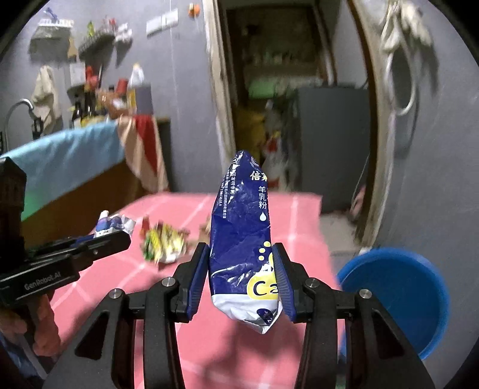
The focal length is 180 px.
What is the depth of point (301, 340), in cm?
13.1
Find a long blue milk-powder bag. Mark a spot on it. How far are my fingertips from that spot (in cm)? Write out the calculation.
Where the fingertips would meet: pixel (239, 249), depth ≈ 12.9 cm
Long blue milk-powder bag: pixel (243, 288), depth ≈ 10.0 cm
Ahead = object depth - fingertip depth = 10.0 - 12.9 = -2.9 cm
Right of the fingertips ≈ 0.2 cm
Down from the fingertips ≈ 1.6 cm
Distance = √(ahead² + right² + down²) = √((-2.9)² + 0.2² + 1.6²) = 3.3 cm
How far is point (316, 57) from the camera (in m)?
1.365
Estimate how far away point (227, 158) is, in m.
0.760
